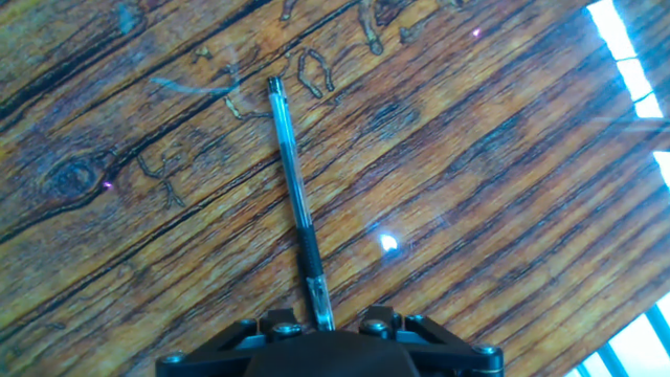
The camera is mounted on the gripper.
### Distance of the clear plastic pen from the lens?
I'd say 26.7 cm.

